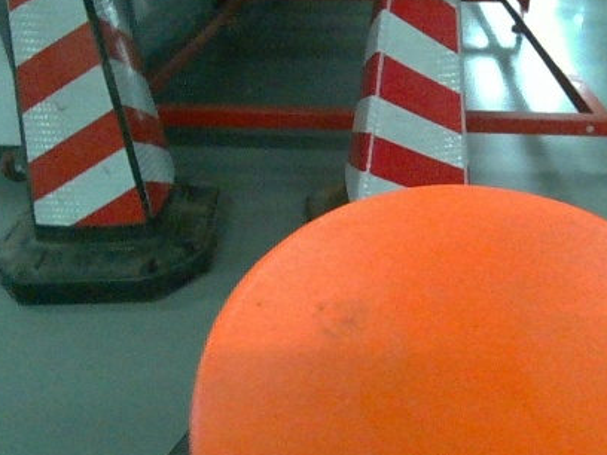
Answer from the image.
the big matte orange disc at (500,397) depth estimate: 7.2cm
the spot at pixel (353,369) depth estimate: 7.9cm
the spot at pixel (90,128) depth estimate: 96.1cm
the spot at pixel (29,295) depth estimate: 101.2cm
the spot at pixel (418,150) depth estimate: 96.5cm
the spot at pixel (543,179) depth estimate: 132.1cm
